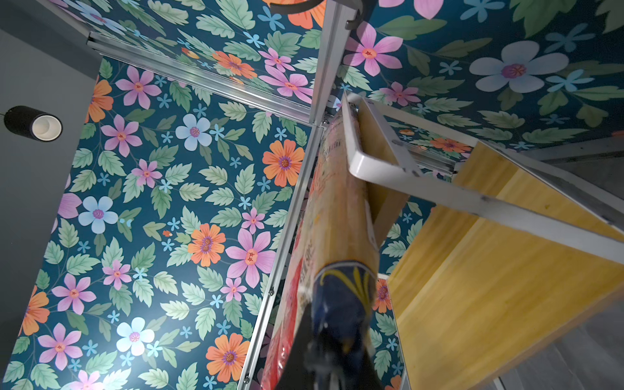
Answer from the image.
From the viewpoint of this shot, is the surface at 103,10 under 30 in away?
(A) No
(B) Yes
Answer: B
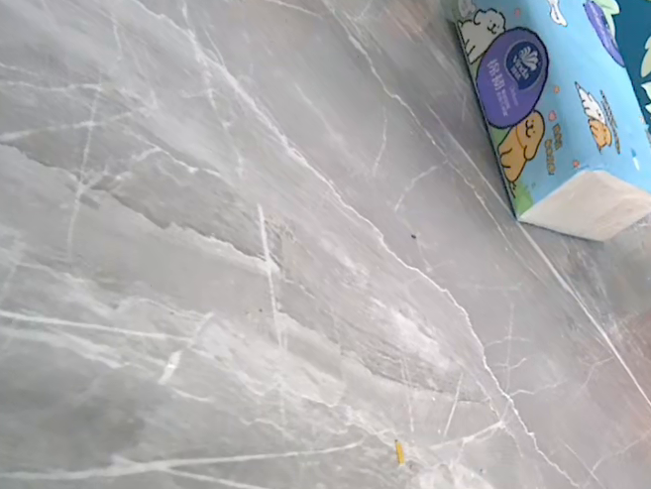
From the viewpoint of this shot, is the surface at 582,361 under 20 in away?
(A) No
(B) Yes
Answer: B
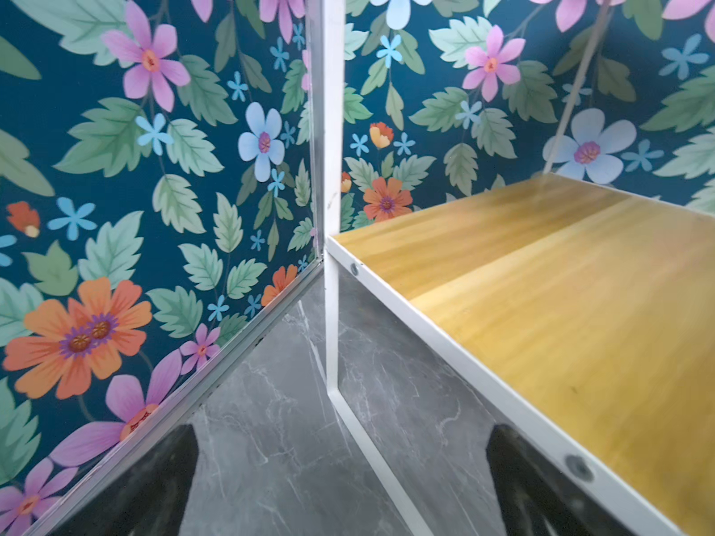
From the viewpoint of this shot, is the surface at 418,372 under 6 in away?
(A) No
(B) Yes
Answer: A
